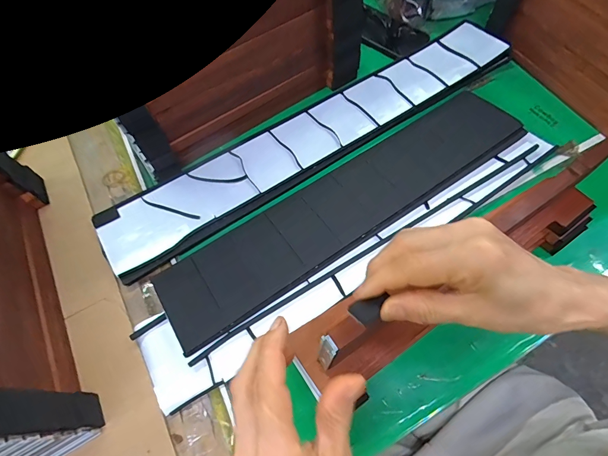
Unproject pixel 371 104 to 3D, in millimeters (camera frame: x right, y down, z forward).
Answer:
(98, -179, 499)

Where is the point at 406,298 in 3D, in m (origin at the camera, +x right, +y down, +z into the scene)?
(0.060, 0.042, 0.202)

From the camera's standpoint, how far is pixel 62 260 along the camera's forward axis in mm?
417

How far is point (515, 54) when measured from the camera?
1.770 ft

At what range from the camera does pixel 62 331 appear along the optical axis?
36.7 cm

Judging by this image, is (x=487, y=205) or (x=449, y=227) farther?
(x=487, y=205)

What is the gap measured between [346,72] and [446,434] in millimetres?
514

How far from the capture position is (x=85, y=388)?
1.123ft

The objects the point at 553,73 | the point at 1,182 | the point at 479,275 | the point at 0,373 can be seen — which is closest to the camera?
the point at 479,275

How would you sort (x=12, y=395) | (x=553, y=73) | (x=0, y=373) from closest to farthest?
(x=12, y=395) < (x=0, y=373) < (x=553, y=73)

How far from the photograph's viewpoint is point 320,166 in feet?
1.477

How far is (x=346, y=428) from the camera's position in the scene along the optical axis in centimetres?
18.2

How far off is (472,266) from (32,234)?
0.478 meters

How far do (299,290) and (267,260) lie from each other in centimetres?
4.8

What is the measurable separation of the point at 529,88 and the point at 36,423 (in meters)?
0.688

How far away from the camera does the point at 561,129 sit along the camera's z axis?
0.477m

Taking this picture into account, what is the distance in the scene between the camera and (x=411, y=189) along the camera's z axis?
1.407 ft

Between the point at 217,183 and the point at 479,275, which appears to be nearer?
the point at 479,275

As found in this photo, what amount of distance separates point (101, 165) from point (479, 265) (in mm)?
503

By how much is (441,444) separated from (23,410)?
15.98 inches

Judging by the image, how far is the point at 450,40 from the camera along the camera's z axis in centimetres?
55.5

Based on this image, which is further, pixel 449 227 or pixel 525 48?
pixel 525 48

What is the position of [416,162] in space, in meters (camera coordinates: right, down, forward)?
(0.144, -0.084, 0.440)
